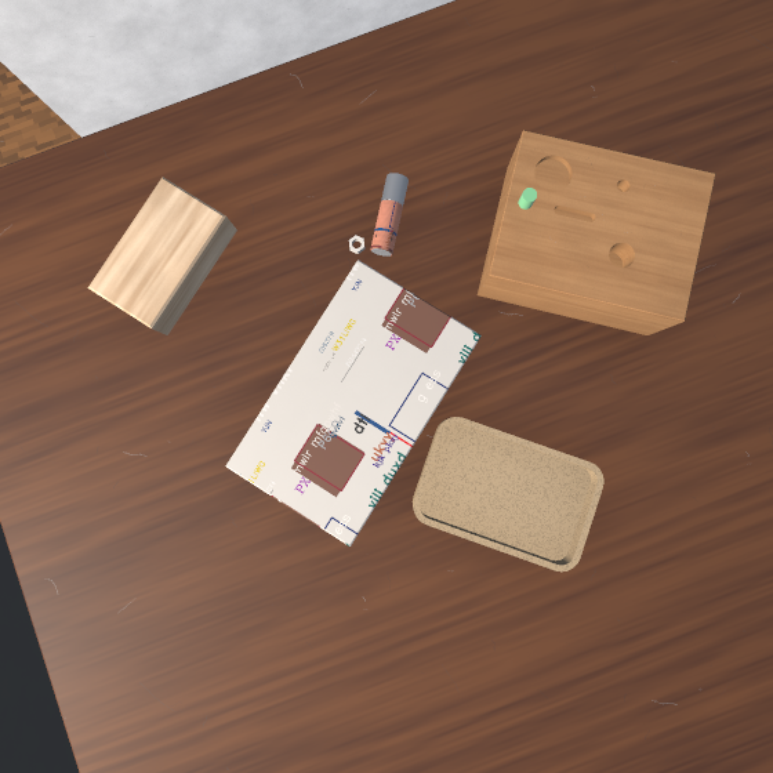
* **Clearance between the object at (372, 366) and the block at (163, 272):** 87 millimetres
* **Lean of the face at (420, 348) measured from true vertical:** 90 degrees
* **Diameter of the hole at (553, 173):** 21 millimetres
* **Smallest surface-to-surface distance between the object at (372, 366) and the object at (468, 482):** 9 millimetres
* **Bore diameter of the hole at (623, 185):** 7 millimetres
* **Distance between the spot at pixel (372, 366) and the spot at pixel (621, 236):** 158 millimetres
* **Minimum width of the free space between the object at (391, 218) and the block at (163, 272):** 88 millimetres
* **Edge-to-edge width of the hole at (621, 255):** 14 millimetres
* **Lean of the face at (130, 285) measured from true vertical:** 90 degrees
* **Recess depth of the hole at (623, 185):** 11 millimetres
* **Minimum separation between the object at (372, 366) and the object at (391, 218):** 20 millimetres
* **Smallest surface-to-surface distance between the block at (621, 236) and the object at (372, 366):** 31 millimetres
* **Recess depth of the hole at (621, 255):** 18 millimetres
